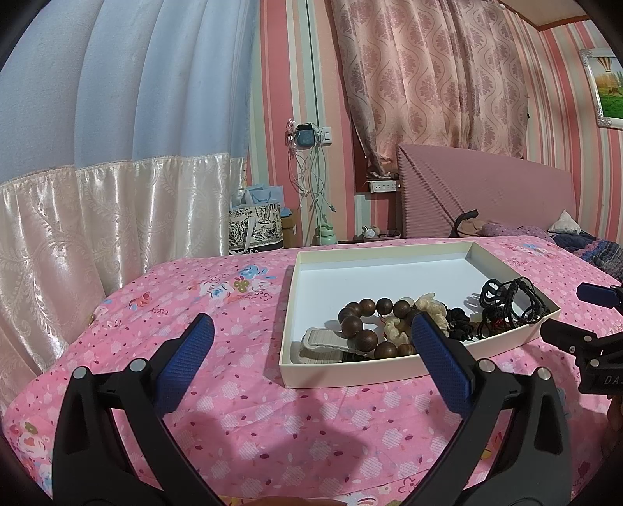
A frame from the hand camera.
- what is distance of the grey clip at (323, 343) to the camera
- 19.0 cm
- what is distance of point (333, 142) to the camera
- 111.4 cm
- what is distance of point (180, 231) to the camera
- 57.2 cm
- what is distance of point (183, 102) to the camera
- 47.2 cm
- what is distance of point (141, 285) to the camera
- 35.1 cm
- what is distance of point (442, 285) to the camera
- 30.9 cm
